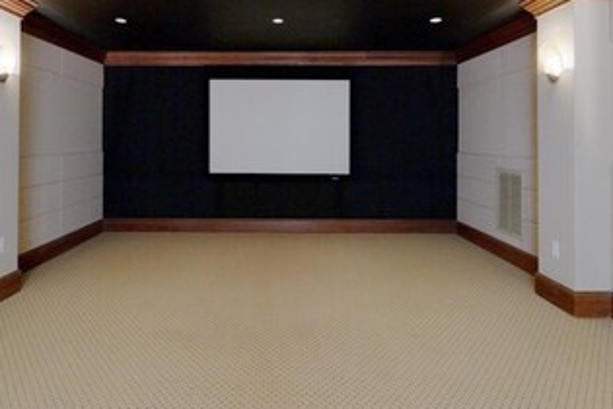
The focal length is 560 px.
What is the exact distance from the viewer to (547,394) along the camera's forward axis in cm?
301

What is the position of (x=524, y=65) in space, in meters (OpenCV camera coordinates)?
(2.19, -1.42, 5.59)

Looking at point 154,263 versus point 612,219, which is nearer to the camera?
point 612,219

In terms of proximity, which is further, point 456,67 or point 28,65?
point 456,67

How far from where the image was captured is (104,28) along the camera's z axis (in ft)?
18.8

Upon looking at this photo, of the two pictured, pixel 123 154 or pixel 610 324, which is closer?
pixel 610 324

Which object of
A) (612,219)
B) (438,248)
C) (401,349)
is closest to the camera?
(401,349)

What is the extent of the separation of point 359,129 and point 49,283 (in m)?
4.36

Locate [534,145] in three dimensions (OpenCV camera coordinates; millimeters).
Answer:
(2203, -604, 5496)

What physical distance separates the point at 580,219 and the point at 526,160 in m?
1.57

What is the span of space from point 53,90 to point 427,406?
16.3 feet

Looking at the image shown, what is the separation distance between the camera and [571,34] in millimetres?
4126

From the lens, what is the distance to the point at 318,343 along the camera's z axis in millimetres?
3635

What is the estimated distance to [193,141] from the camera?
753 centimetres

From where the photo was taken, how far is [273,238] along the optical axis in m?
7.15

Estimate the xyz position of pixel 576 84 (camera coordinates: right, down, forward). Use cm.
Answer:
(200, -91, 415)

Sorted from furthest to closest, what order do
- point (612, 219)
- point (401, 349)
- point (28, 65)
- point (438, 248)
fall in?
1. point (438, 248)
2. point (28, 65)
3. point (612, 219)
4. point (401, 349)

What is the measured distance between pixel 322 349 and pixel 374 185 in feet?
14.3

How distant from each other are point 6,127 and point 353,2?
3.11 meters

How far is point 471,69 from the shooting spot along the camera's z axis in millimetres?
6942

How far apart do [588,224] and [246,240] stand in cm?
398

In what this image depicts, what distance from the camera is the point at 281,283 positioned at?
507 centimetres

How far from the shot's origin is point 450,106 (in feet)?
24.7
